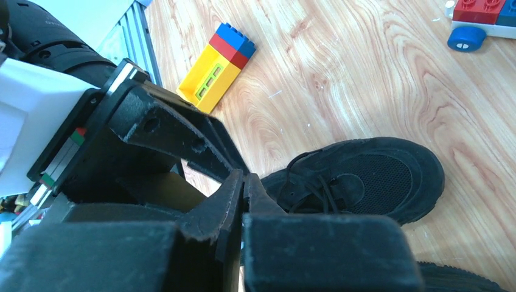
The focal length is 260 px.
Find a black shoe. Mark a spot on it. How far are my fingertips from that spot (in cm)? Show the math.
Where the fingertips would meet: pixel (244, 176), depth: about 14.9 cm
Black shoe: pixel (376, 176), depth: about 22.6 cm
Ahead = object depth - fingertip depth = 22.6 - 14.9 = 7.7 cm
Right of the fingertips: about 11.2 cm
Down from the fingertips: about 1.0 cm
Total distance = sqrt(ahead^2 + right^2 + down^2) = sqrt(7.7^2 + 11.2^2 + 1.0^2) = 13.6 cm
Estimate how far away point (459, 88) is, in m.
0.256
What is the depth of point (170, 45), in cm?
53.0
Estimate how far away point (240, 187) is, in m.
0.115
